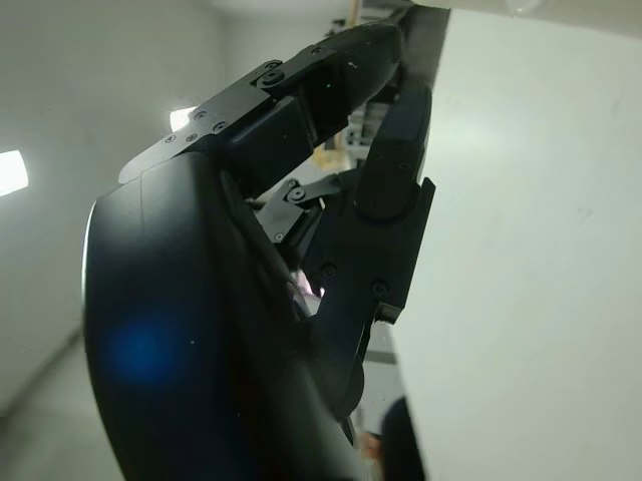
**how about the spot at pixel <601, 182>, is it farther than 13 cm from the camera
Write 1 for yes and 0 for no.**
1

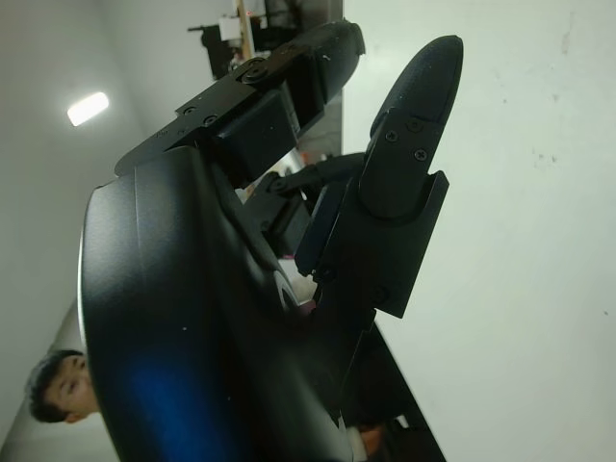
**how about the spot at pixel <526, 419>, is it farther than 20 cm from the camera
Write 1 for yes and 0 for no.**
1

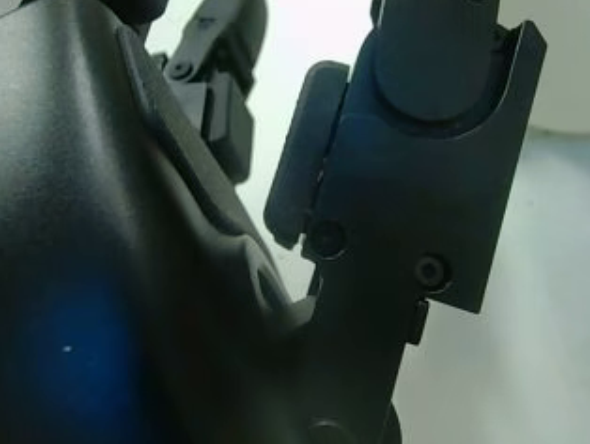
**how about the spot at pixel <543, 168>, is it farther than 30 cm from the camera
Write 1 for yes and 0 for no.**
0

